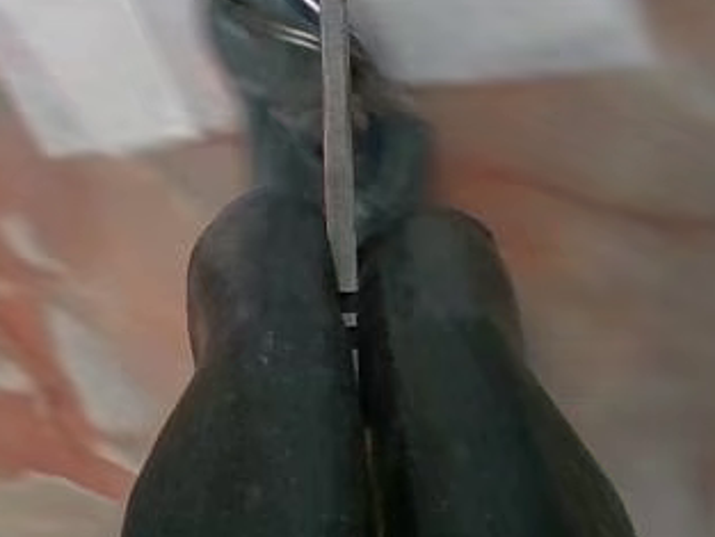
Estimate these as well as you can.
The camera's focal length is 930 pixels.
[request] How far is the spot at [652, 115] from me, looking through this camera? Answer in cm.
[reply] 14.0
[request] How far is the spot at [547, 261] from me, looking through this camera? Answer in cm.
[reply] 16.0
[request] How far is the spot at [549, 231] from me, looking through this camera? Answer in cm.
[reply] 15.6
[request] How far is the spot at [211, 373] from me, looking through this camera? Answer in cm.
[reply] 7.3
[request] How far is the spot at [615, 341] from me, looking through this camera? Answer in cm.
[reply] 16.7
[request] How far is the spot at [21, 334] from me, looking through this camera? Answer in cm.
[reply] 21.5
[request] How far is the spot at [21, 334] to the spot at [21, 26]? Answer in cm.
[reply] 8.1
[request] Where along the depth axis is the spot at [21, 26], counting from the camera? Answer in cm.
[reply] 16.4
